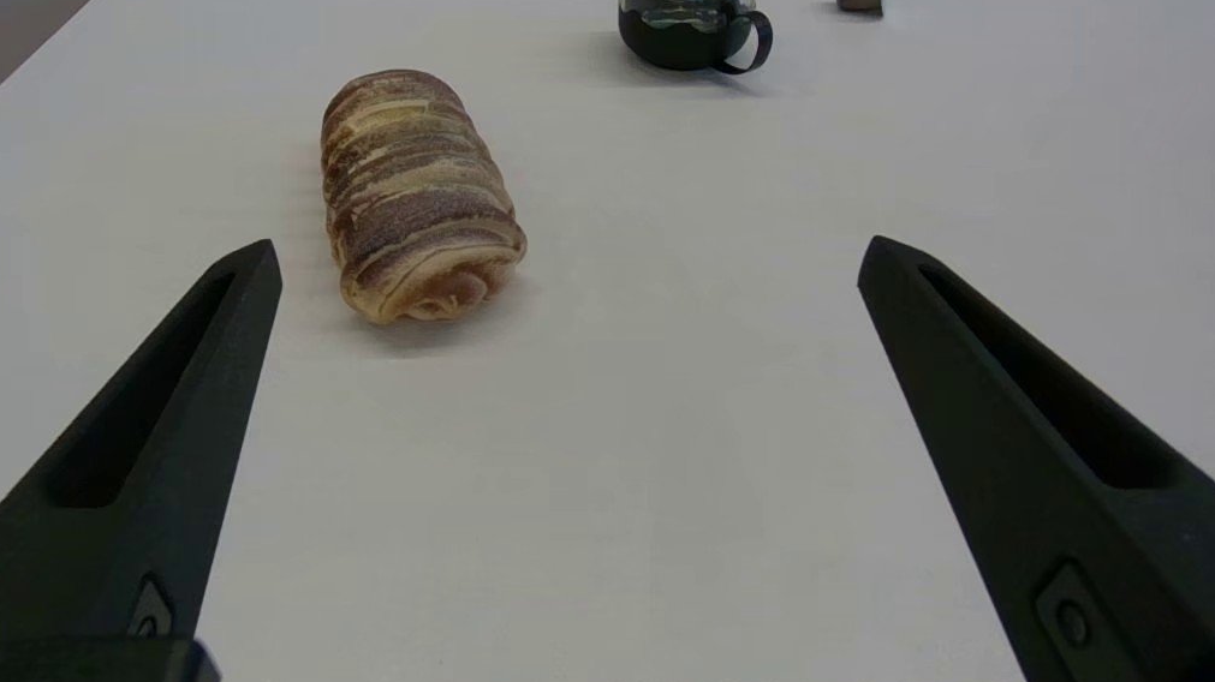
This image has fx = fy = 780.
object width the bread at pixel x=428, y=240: 6.7 cm
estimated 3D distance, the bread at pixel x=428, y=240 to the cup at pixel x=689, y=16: 23.0 cm
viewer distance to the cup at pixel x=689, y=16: 41.0 cm
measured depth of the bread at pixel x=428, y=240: 26.3 cm
